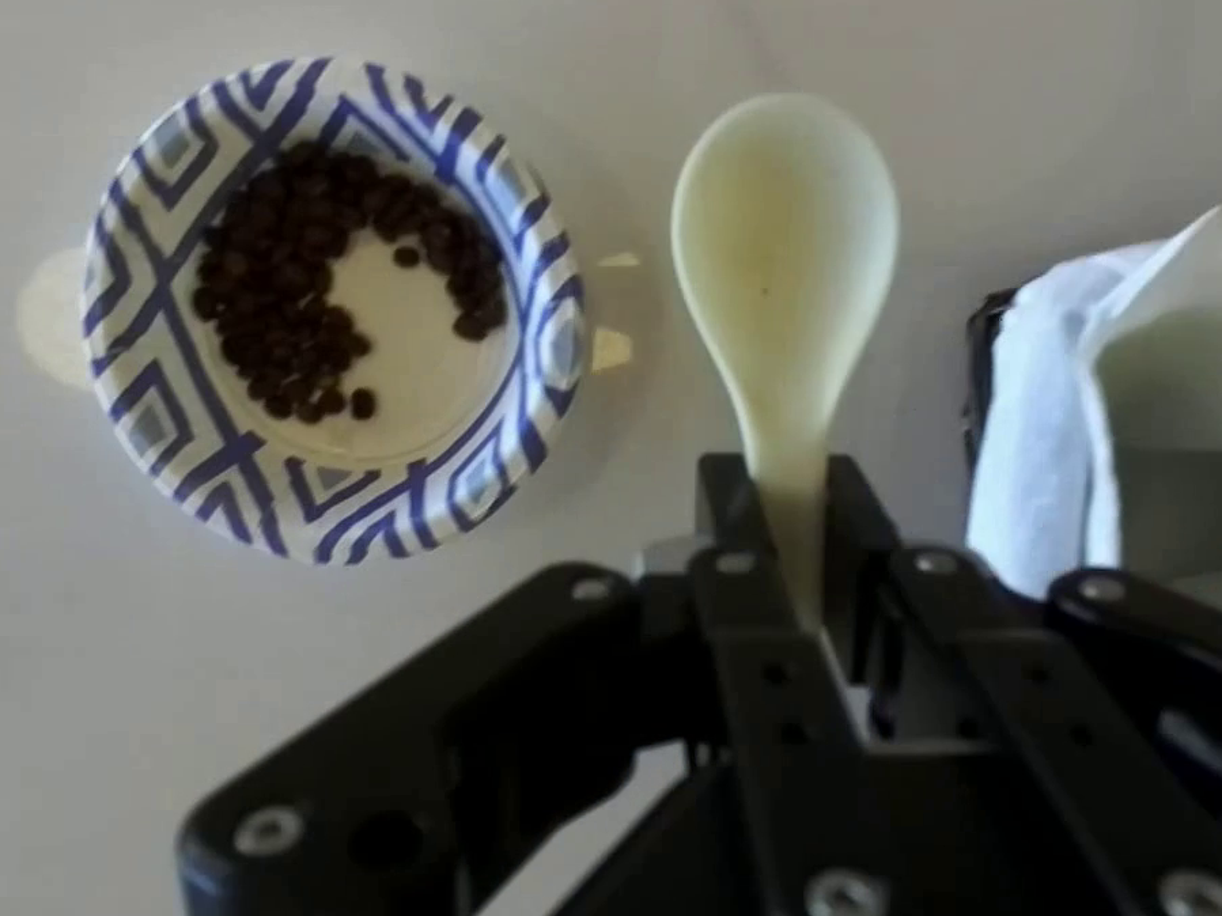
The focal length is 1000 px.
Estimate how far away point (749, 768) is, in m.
0.084
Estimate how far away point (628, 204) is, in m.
0.321
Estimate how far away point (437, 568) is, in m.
0.342
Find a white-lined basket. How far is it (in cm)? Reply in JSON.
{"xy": [1029, 442], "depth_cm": 23.3}
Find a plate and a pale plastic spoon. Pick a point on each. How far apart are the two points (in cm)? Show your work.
Plate: at (147, 402), depth ≈ 30.2 cm
Pale plastic spoon: at (783, 268), depth ≈ 16.0 cm
Difference across the image ≈ 16.6 cm
Depth difference = 30.2 - 16.0 = 14.2 cm
Total distance = sqrt(difference across the image^2 + depth difference^2) = sqrt(16.6^2 + 14.2^2) = 21.8 cm
